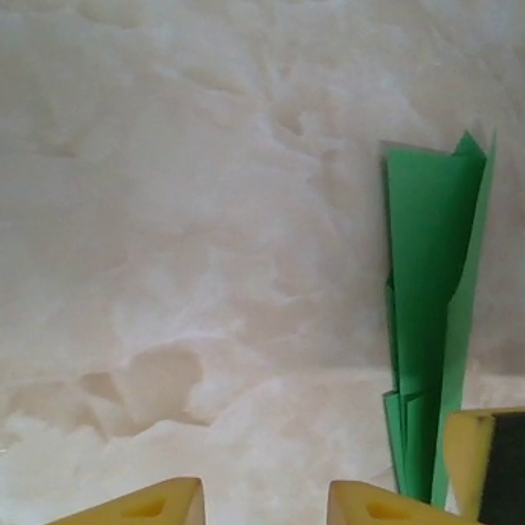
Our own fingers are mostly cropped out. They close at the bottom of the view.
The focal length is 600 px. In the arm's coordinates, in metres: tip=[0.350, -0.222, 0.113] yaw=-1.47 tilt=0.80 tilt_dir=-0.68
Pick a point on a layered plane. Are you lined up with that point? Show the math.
Layered plane: pixel (432, 270)
Spot straight below the gripper: (66, 430)
Gap right in the picture ~ 0.155 m
Gap up in the picture ~ 0.058 m
Picture right, in the arm's axes = (cos(yaw), sin(yaw)) = (cos(-1.47), sin(-1.47)) = (0.101, -0.995)
Picture up, in the arm's axes = (-sin(yaw), cos(yaw)) = (0.995, 0.101)
Move = gap right * picture right + gap up * picture up = 0.155 * (0.101, -0.995) + 0.058 * (0.995, 0.101) = (0.073, -0.148) m
Goal = tip + move = (0.350, -0.222) + (0.073, -0.148) = (0.423, -0.370) m
Distance to move = sqrt(0.073**2 + (-0.148)**2) = 0.165 m
Lined up (within 0.02 m)? 0.165 >= 0.02, so no
